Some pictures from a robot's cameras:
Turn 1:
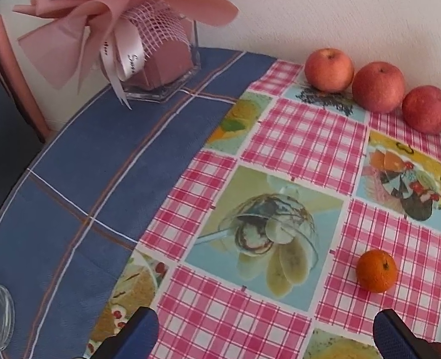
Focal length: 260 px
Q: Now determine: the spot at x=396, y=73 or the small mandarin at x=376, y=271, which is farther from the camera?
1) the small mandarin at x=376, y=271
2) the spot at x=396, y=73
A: 2
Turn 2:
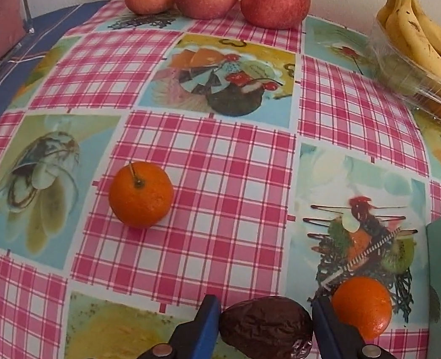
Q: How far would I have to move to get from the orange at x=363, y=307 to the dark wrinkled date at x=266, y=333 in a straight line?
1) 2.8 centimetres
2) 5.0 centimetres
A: 2
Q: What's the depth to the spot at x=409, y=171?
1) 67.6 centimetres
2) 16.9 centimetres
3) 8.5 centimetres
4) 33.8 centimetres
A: 2
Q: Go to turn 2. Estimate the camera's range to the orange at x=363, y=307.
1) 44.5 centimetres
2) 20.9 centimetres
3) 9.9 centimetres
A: 3
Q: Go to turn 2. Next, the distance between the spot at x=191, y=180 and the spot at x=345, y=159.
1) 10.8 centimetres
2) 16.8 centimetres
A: 1
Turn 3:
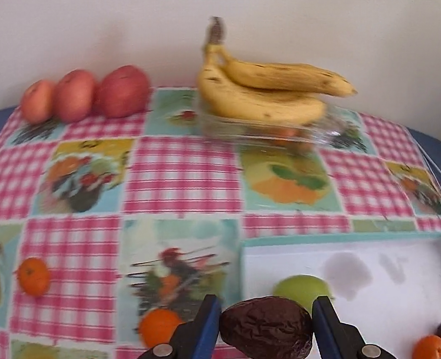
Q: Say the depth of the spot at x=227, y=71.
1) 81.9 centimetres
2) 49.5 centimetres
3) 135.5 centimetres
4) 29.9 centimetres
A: 4
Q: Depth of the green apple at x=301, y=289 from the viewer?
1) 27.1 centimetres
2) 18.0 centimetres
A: 2
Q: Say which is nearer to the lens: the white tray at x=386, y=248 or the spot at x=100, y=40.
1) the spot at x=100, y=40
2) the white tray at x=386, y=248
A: 2
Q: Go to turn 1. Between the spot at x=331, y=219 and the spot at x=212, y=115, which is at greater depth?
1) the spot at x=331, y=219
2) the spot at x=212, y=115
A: 2
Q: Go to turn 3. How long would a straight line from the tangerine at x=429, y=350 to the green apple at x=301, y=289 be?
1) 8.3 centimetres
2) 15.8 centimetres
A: 2
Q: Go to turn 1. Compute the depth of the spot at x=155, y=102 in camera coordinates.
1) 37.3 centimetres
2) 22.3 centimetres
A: 1
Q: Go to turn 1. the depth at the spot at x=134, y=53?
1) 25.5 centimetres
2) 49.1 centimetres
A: 1
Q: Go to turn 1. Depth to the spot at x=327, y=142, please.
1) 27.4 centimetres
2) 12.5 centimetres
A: 1
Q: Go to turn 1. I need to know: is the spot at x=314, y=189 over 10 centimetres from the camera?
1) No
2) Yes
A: 2
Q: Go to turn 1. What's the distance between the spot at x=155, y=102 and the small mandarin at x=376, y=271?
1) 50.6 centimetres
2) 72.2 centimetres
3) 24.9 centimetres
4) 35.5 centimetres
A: 4
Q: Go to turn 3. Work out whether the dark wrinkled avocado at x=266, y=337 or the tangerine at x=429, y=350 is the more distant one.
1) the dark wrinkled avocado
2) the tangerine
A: 2
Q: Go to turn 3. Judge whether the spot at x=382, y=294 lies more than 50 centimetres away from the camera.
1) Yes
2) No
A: 2
